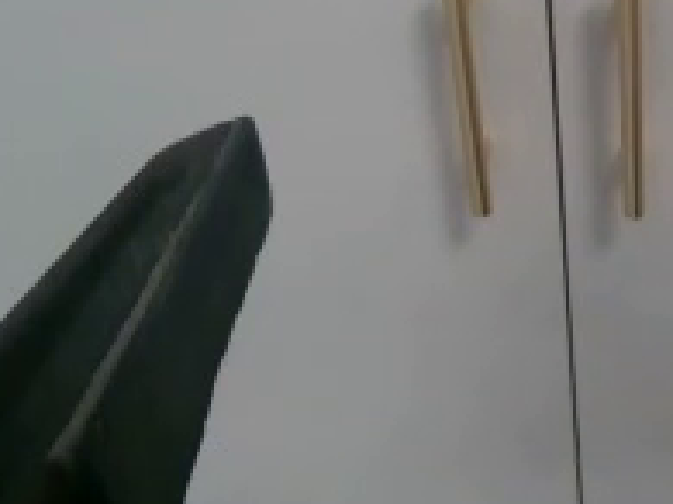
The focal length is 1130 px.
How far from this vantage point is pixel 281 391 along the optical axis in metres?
0.799

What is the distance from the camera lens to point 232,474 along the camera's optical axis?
2.875 ft

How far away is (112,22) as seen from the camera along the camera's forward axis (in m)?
0.604

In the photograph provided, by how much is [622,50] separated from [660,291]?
20.1 cm

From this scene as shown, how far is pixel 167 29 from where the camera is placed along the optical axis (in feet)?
1.972

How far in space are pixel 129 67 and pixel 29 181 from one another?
0.367ft

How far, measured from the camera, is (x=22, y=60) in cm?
63.2

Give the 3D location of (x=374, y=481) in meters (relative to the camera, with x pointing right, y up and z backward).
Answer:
(0.032, -0.168, -0.860)

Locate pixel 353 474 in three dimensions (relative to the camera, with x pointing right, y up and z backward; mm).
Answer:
(17, -162, -859)

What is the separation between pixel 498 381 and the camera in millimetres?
760

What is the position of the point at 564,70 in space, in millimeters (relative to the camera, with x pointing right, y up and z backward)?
(117, 93, -575)

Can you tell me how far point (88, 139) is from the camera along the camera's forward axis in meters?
0.664

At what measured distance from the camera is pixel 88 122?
655 mm

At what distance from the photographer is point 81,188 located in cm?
68.9

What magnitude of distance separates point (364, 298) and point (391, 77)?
0.173 metres
